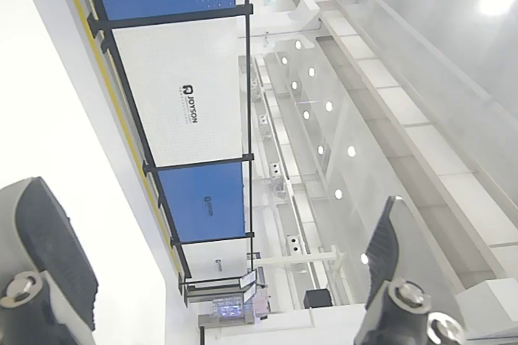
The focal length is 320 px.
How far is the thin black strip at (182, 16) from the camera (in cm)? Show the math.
True size ≈ 103.3 cm
Opposite edges: (96, 26), (252, 9)
Size in pixels = √((252 − 96)² + (26 − 9)²) = 157 px
Depth = focal length × true size / size in pixels = 320 × 103.3 / 157 = 210.5 cm
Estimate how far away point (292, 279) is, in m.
4.807
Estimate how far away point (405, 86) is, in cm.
429.8
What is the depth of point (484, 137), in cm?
330.3
